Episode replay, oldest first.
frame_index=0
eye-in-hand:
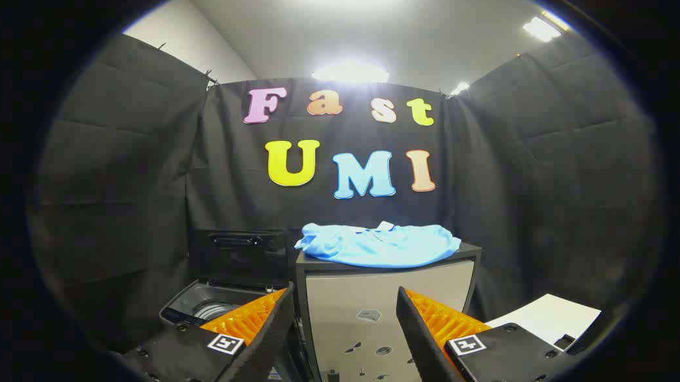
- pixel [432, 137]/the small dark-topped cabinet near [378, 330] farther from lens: pixel [432, 137]
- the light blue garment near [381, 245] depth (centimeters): 42.2
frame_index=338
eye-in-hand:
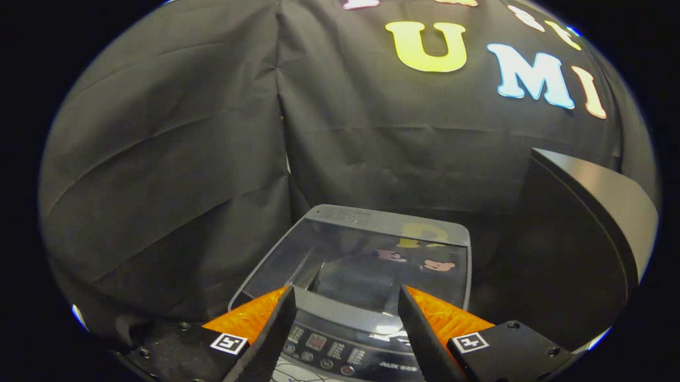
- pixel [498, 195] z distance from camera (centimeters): 69.1
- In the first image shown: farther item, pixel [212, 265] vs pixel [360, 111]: pixel [360, 111]
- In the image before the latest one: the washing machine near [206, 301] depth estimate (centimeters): 55.4
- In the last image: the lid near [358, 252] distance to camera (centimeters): 40.8
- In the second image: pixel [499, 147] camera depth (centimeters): 63.5
